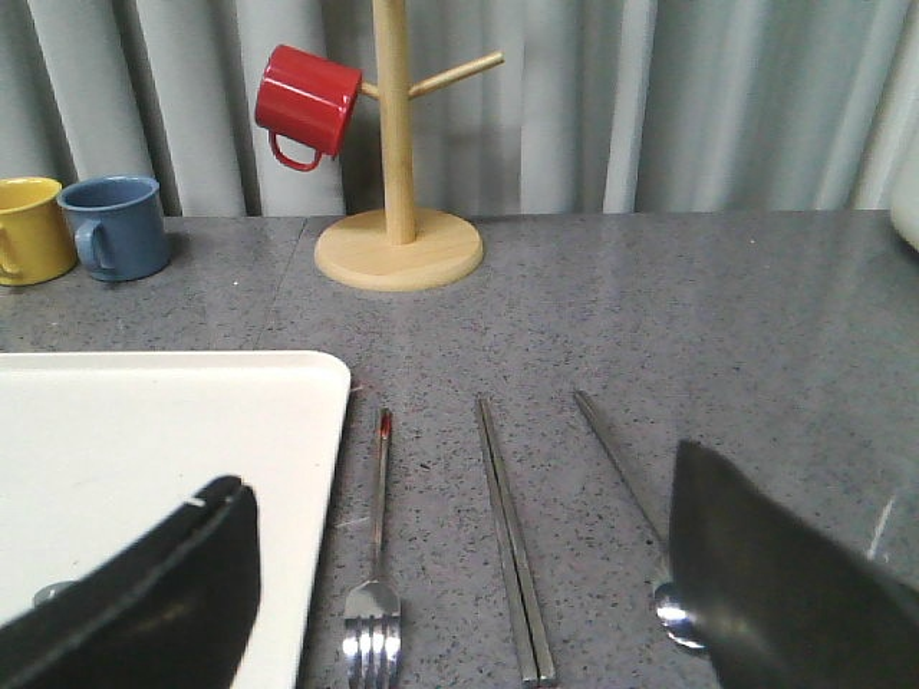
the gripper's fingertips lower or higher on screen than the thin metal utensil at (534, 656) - Higher.
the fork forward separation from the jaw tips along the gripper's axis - 13.8 centimeters.
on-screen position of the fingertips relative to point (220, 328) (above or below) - Below.
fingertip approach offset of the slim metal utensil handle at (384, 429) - 27.6 centimeters.
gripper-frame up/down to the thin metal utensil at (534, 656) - 16.5 centimeters down.
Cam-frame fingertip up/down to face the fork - Down.
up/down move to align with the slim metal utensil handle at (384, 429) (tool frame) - 13.4 centimeters down.
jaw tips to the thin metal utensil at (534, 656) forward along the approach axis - 13.5 centimeters.
